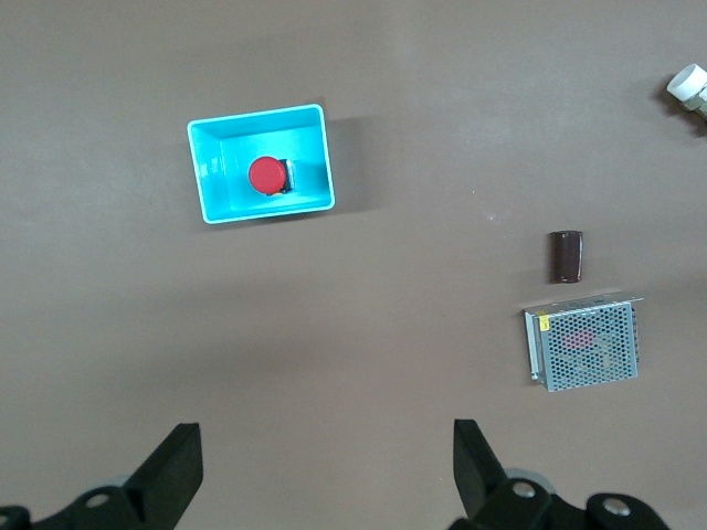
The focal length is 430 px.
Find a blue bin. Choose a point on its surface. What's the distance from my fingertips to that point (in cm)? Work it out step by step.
Where the fingertips would meet: pixel (330, 431), depth ≈ 16.4 cm
Blue bin: pixel (265, 210), depth ≈ 50.2 cm
Forward = object depth − fingertip depth = 50.2 − 16.4 = 33.8 cm
Right of the fingertips ≈ -9.7 cm
Down from the fingertips ≈ -13.2 cm
Total distance = √(forward² + right² + down²) = √(33.8² + (-9.7)² + (-13.2)²) = 37.6 cm
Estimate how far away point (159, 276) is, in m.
0.54
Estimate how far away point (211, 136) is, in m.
0.49
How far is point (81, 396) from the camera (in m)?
0.57
